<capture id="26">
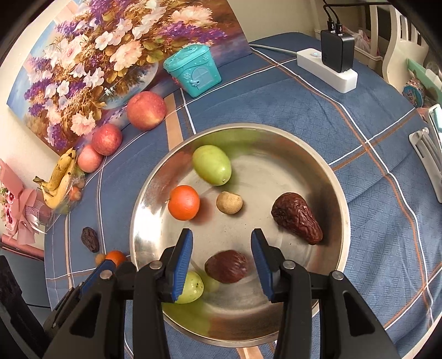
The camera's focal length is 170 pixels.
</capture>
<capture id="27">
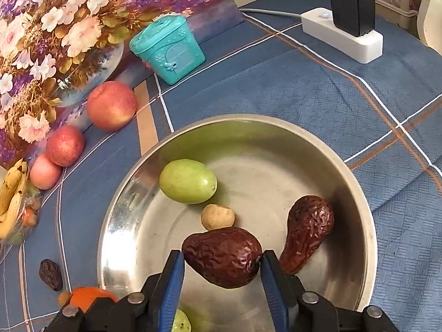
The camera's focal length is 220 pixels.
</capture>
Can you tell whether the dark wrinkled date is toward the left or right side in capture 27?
left
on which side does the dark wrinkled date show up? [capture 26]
left
